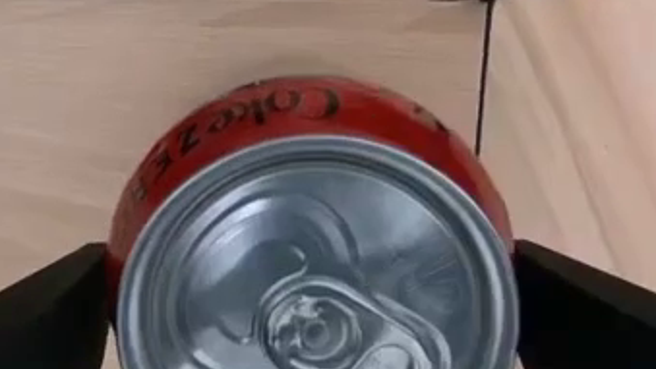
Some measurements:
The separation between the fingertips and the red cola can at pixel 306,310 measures 1.5cm.
